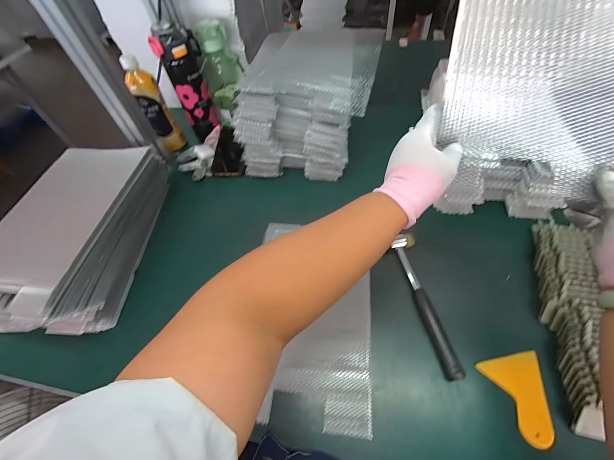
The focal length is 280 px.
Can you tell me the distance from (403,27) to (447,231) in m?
2.033

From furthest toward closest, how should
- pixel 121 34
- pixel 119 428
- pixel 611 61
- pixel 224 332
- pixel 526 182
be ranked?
pixel 121 34, pixel 526 182, pixel 611 61, pixel 224 332, pixel 119 428

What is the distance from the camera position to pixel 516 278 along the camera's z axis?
0.463m

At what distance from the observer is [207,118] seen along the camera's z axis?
695 mm

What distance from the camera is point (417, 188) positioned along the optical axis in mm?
287

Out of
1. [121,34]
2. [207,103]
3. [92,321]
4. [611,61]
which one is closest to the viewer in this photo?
[611,61]

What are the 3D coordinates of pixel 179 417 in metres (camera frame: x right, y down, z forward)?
(-0.069, 0.102, 0.150)

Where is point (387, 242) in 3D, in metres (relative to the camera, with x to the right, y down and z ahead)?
(0.088, 0.014, 0.303)

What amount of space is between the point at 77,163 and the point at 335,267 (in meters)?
0.688

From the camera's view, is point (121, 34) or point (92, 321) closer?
point (92, 321)

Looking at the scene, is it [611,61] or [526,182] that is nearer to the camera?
[611,61]

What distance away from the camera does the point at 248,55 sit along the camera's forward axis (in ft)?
2.352

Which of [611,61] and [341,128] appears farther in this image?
[341,128]

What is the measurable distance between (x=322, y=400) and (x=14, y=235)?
0.612 meters

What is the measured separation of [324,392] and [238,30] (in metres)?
0.777

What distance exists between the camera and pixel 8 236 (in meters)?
0.493

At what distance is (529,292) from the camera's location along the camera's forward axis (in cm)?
44.6

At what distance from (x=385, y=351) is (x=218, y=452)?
312 millimetres

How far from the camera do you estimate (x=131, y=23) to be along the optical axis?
742mm

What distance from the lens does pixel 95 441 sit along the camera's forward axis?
130mm

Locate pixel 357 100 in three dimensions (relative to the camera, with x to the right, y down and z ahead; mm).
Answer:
(88, -226, 483)

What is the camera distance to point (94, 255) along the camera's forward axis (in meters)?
0.434

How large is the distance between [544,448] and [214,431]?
0.415m
